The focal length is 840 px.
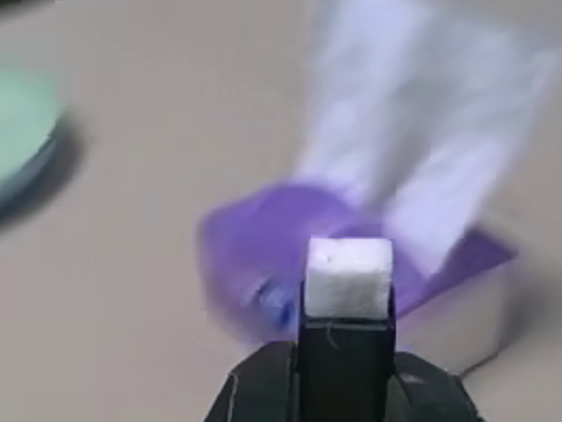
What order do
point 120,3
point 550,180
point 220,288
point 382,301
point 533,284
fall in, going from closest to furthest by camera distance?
point 382,301
point 220,288
point 533,284
point 550,180
point 120,3

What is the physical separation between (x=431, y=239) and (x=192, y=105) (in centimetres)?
34.6

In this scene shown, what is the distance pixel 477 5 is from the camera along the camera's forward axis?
0.812 meters

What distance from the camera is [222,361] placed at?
41.1 cm

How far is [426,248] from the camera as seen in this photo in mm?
354

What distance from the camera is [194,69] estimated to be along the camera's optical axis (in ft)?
2.364

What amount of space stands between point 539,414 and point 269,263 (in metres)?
0.139

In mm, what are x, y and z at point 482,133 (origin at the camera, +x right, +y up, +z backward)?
(80, 30, -341)

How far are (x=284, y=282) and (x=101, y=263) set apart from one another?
6.65 inches

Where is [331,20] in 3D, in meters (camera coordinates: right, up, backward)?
(0.021, 0.077, -0.355)

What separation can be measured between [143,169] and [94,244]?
0.291ft

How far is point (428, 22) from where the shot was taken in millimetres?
340

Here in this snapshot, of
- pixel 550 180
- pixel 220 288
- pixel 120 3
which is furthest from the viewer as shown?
pixel 120 3

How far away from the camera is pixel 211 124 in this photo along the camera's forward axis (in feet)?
2.064

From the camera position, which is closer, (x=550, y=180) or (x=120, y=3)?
(x=550, y=180)

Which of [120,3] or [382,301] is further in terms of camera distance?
[120,3]

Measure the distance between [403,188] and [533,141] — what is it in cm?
26.0

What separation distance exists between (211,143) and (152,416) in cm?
26.6

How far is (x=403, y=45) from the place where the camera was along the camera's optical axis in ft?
1.114

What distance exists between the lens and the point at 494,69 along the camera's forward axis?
1.086ft

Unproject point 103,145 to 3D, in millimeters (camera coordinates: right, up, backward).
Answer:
(-128, 46, -611)

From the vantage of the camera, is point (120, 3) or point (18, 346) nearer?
point (18, 346)

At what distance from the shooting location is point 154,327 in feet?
1.427
